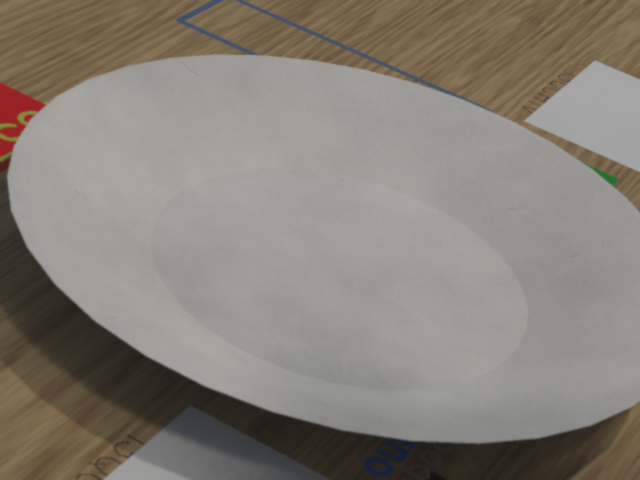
What's the depth to the plate seen at x=338, y=246 (cm)? Round it. 49
I want to know how far point x=6, y=296 is from the camera. In cm, please. Round it. 45
Figure out whether point x=496, y=116 or point x=325, y=20 is nearer the camera. point x=496, y=116
In terms of depth, which comes first from the camera: point x=408, y=71 or point x=277, y=190? point x=277, y=190
